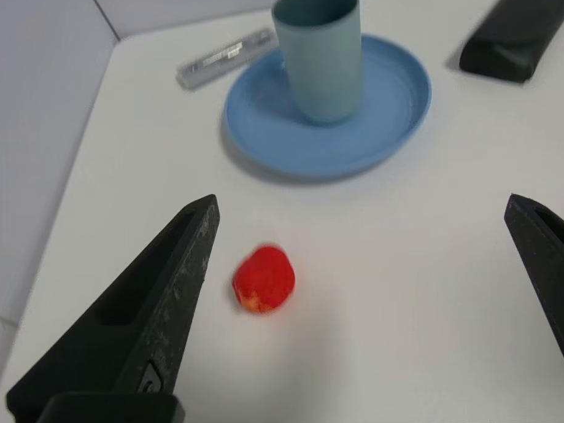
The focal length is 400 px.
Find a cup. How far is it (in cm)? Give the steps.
Pixel: (315, 15)
Edge pixels: (284, 59), (361, 53)
Size in the image = sqrt((361 - 284)**2 + (59 - 53)**2) = 77 px
Physical size ~ 6.5 cm
Depth = focal length * physical size / size in the image = 400 * 6.5 / 77 = 33.8 cm
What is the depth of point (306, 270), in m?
0.309
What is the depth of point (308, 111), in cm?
37.6
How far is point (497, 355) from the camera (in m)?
0.255
